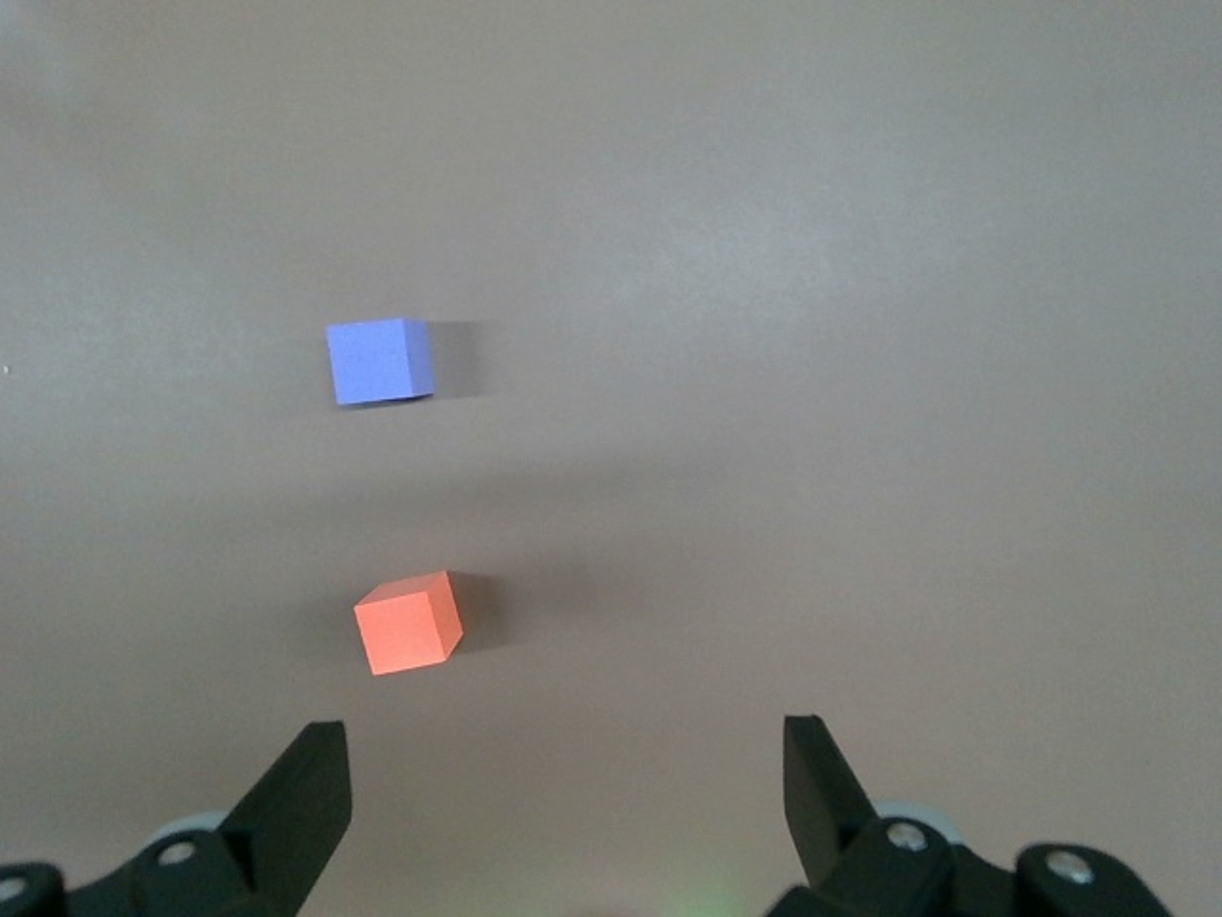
Operator: For the blue block seen at 379,358, is its width over 1 inch? (Y/N)
Robot: Y
Operator: Not the pixel distance, the real one: how far is the blue block seen at 379,358 from the orange block seen at 409,621? Answer in inches.
Robot: 8.2
Operator: Estimate the distance from the camera to the orange block seen at 409,621. Answer in inches.
Robot: 23.1
